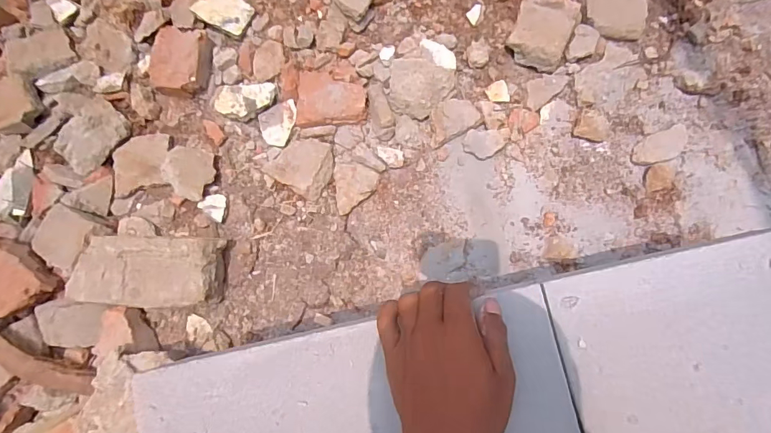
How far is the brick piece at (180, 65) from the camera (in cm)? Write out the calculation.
Edges: (172, 25), (172, 95)
True size ≈ 10.8 cm
Apparent size = 95 - 25 = 70 px
Focal length ≈ 430 px
Depth = focal length × true size / apparent size = 430 × 10.8 / 70 = 66.3 cm
